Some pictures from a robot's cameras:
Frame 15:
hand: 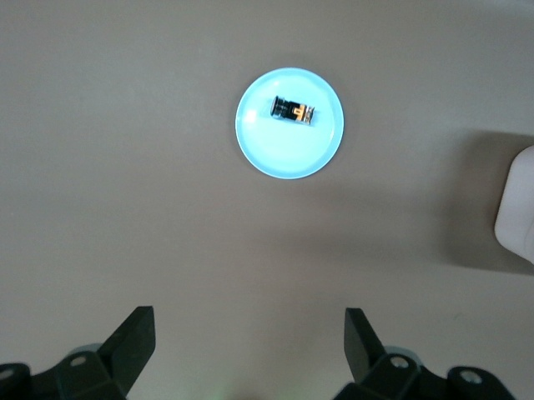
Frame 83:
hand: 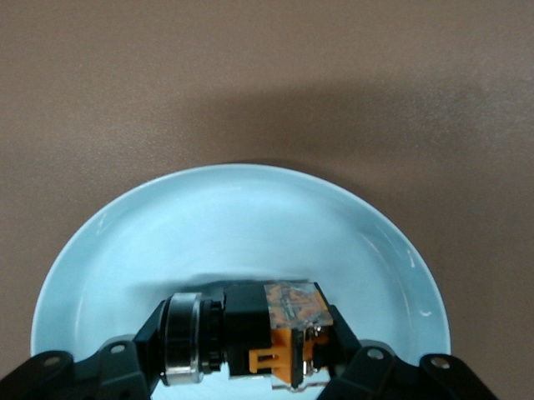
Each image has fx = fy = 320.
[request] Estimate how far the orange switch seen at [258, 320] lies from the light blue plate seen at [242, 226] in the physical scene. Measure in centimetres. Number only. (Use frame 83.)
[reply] 4.0
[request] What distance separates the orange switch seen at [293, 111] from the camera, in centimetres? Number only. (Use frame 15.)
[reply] 53.1
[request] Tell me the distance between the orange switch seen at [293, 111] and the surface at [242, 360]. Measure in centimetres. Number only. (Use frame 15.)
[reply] 49.9
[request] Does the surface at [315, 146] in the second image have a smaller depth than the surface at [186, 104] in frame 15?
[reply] Yes
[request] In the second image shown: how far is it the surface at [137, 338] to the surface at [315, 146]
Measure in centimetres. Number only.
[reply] 10.6
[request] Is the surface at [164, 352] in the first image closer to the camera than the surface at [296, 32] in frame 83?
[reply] No
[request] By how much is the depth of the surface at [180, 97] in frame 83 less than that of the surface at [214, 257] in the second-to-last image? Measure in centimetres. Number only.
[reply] 47.8
